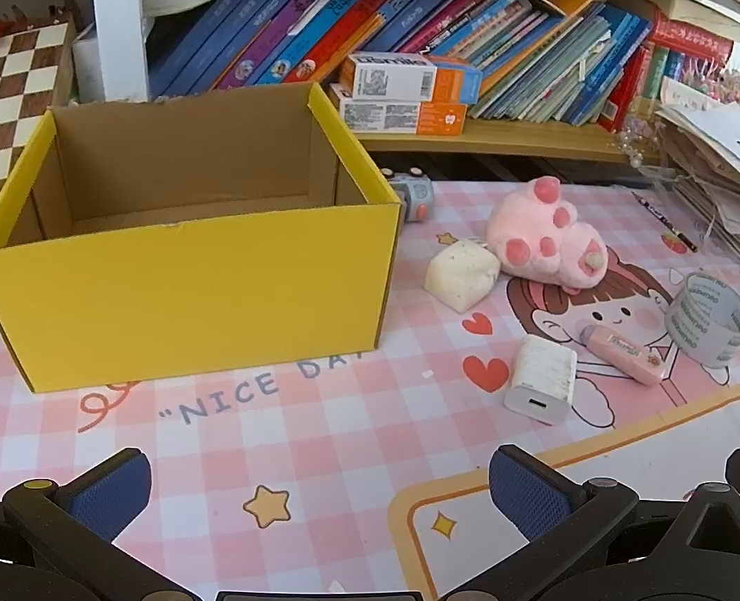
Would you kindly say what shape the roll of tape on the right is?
A round ring

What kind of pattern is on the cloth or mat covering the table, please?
Pink and white checks with cartoon pictures

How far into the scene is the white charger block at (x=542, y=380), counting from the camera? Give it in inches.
12.8 inches

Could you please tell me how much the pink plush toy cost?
The photo can't tell me that.

